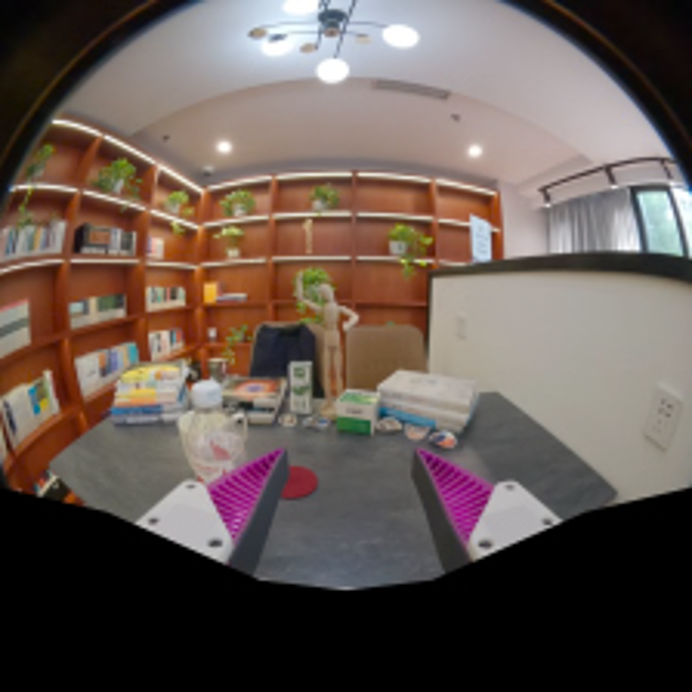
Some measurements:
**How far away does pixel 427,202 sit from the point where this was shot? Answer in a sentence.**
The camera is 2.42 m from pixel 427,202.

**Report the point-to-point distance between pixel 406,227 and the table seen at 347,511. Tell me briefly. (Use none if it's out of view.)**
Approximately 2.41 m.

